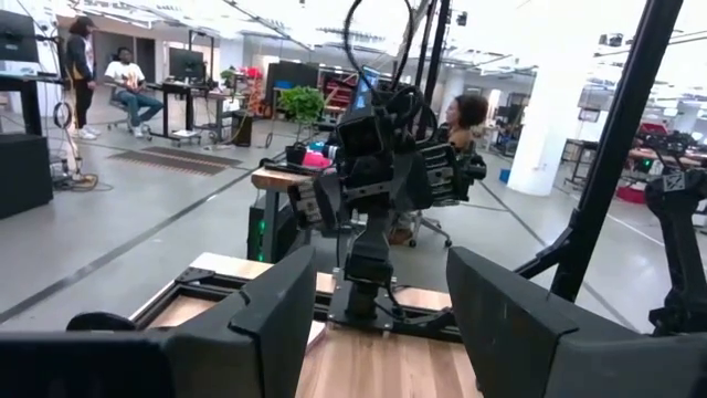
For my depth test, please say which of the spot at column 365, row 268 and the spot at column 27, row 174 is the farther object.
spot at column 27, row 174

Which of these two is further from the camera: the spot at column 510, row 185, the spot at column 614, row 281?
spot at column 510, row 185

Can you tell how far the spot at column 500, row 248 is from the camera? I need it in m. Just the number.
3.42

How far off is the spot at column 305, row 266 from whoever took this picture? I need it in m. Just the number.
0.09

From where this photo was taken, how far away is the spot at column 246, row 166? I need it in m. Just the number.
5.02

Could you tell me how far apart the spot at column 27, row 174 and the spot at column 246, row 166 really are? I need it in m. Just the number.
2.50

